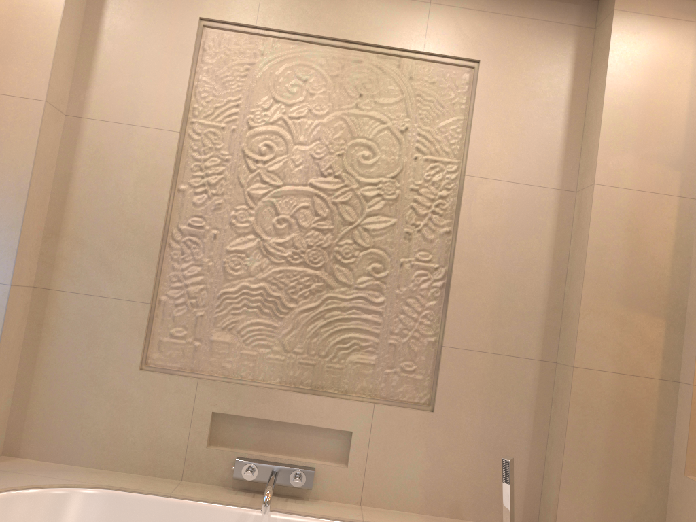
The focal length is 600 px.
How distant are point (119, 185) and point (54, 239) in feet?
0.99

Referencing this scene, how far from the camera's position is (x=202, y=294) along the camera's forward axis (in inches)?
87.1

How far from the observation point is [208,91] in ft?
7.44

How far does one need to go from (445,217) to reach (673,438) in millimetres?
1085

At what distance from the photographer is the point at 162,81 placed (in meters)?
2.24

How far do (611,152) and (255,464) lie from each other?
5.44 feet

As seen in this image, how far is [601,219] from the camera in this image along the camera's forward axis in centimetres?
210

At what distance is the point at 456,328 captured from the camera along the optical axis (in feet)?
7.23

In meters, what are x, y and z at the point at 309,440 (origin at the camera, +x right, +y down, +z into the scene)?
(-0.14, 0.65, 2.20)

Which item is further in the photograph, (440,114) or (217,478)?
(440,114)

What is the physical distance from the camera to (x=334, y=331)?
2.21 m

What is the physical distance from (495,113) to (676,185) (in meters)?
0.68

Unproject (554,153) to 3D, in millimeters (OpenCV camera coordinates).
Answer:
(775, -402, 2265)

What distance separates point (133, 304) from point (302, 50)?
1.14 meters

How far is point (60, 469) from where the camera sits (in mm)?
2067

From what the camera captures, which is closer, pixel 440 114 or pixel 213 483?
pixel 213 483

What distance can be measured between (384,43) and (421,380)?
1271 millimetres

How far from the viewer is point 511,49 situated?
7.52ft

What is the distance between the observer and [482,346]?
2.20m

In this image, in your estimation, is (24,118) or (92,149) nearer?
(24,118)

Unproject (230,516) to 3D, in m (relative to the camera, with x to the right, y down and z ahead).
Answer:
(-0.39, 0.84, 1.97)
